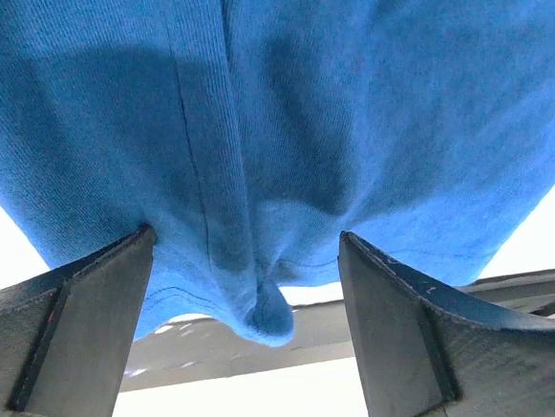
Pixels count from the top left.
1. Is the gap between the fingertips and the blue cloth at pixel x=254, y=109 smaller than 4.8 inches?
Yes
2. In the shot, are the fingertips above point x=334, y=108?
No
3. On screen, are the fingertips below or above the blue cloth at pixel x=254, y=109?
Below
